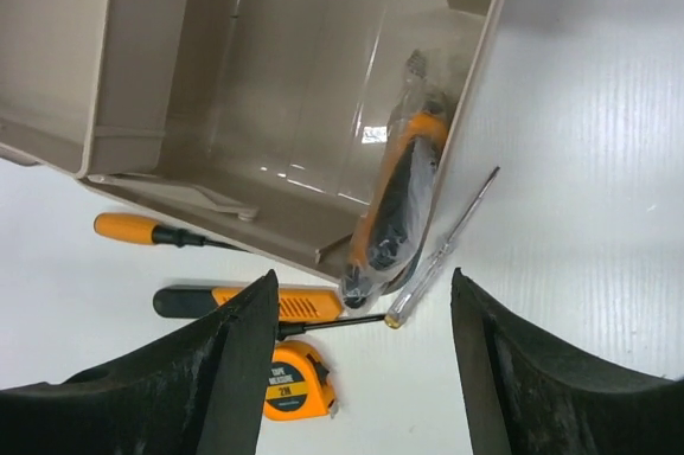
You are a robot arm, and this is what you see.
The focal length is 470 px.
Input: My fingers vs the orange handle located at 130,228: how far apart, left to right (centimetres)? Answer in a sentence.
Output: The lateral move that lines the hand up with the orange handle located at 130,228 is 19.5 centimetres to the left.
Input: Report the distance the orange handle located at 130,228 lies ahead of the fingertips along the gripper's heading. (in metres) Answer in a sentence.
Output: Depth-wise, along the approach, the orange handle located at 130,228 lies in front of the fingers by 0.157 metres.
